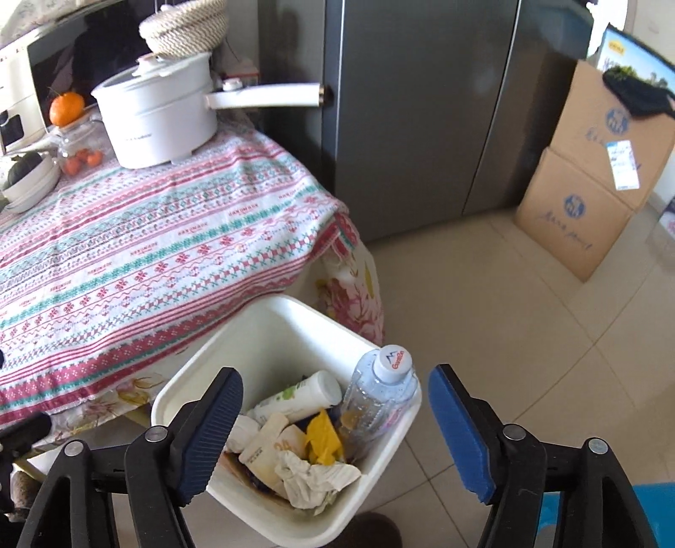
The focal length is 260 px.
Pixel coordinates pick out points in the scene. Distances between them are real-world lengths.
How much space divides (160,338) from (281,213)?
20.1 cm

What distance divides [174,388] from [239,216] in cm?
22.1

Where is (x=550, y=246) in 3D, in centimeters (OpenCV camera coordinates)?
(74.7, -11.9, 82.1)

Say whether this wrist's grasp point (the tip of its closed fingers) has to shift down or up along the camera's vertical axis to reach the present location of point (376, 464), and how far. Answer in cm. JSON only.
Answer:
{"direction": "down", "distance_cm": 13.3}

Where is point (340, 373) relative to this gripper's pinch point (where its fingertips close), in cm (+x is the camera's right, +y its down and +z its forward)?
(0.5, 8.3, 24.2)

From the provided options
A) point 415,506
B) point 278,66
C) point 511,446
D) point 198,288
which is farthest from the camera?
point 278,66

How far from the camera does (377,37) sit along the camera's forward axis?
368 millimetres

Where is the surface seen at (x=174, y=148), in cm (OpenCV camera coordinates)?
(-29.1, -24.0, 43.7)

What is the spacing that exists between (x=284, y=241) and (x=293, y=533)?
300mm

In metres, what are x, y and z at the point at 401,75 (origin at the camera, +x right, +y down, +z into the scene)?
(0.124, -0.387, 0.447)

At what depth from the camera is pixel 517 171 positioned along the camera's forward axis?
34.16 inches

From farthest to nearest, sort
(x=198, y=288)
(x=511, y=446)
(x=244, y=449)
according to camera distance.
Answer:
(x=244, y=449) → (x=198, y=288) → (x=511, y=446)

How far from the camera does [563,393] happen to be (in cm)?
53.7

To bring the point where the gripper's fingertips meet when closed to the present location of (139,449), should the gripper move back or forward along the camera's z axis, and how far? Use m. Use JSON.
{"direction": "back", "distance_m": 0.072}

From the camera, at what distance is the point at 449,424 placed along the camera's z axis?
0.09 m

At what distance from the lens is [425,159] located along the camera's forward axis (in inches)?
25.18

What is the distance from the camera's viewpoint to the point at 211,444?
7.4 centimetres

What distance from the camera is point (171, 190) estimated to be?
0.39 m

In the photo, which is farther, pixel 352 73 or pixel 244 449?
pixel 352 73

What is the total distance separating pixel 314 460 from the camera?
322 millimetres

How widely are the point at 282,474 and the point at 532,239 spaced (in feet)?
3.40

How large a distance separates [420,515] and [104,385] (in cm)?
52.4

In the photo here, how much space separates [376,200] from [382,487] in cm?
60.3

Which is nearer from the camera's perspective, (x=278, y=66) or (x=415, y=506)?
(x=415, y=506)

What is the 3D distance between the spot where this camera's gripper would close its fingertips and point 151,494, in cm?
9.6

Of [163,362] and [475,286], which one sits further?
[475,286]

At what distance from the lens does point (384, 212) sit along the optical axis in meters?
0.70
